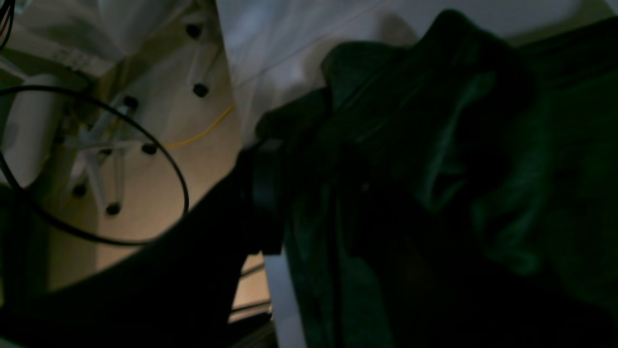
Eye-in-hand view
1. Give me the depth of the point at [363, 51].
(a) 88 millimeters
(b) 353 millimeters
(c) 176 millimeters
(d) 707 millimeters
c
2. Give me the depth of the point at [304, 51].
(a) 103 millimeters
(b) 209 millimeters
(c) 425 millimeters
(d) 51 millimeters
b
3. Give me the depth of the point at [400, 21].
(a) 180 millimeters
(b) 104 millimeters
a
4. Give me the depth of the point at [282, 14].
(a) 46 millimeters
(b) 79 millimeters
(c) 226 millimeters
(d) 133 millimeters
c
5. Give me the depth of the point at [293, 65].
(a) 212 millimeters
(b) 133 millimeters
a
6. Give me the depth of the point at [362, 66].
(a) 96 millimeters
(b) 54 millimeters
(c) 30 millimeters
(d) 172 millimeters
d
